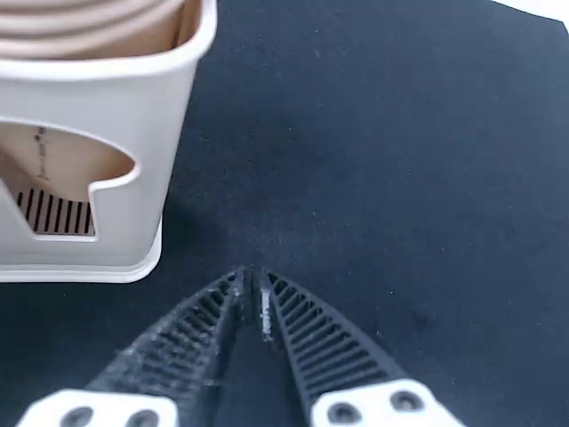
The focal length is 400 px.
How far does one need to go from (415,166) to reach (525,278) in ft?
0.408

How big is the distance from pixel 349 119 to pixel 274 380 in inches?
8.27

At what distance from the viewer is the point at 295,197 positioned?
0.281 meters

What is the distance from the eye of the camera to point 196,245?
24.3 cm

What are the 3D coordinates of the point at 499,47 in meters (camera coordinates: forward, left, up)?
(0.443, -0.240, 0.175)

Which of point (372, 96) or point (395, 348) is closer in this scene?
point (395, 348)

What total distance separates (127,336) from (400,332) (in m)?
0.169

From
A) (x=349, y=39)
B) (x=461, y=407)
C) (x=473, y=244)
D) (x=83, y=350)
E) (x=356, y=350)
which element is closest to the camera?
(x=356, y=350)

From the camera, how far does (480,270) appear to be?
1.024ft

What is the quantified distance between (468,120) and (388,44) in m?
0.106

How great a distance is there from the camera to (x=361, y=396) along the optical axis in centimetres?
7.8

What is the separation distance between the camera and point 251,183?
27.3 cm

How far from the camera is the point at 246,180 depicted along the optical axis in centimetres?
27.3

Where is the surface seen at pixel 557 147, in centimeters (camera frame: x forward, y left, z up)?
(40.9, -28.1, 6.1)

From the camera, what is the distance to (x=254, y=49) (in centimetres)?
32.9

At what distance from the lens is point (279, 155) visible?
0.291 m

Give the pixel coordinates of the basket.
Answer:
[89,205]

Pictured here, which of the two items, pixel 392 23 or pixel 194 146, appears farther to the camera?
pixel 392 23
